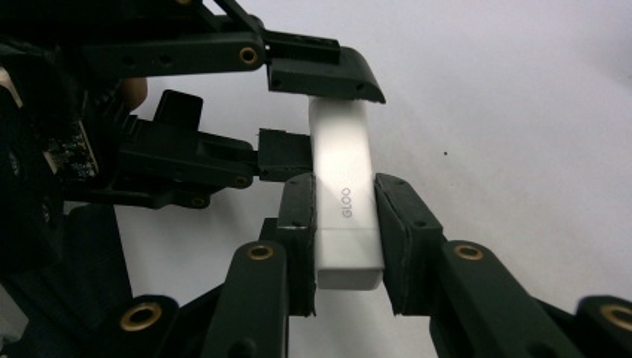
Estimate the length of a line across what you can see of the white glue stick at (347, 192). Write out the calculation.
Real span ~ 1.4 cm
Opposite edges: (316, 194), (373, 192)
Apparent span = sqrt((373 - 316)**2 + (194 - 192)**2) = 57 px
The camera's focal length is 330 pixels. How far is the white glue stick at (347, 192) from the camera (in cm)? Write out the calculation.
Depth = focal length * real span / apparent span = 330 * 1.4 / 57 = 8.1 cm
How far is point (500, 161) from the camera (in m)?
0.19
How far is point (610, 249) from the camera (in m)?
0.16
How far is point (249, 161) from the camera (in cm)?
13.5
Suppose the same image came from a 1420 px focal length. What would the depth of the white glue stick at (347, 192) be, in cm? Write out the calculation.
Depth = focal length * real span / apparent span = 1420 * 1.4 / 57 = 34.9 cm
